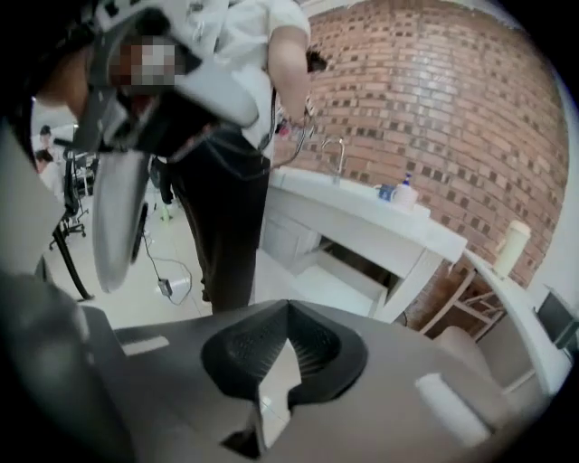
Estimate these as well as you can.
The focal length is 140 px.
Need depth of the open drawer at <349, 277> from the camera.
That's 0.381 meters.

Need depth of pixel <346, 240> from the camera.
That's 0.341 meters.

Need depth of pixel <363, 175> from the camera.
That's 0.669 meters.

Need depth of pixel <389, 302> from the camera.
That's 0.285 meters.

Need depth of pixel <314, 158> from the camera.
That's 0.838 meters.

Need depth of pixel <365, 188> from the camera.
That's 0.663 meters.

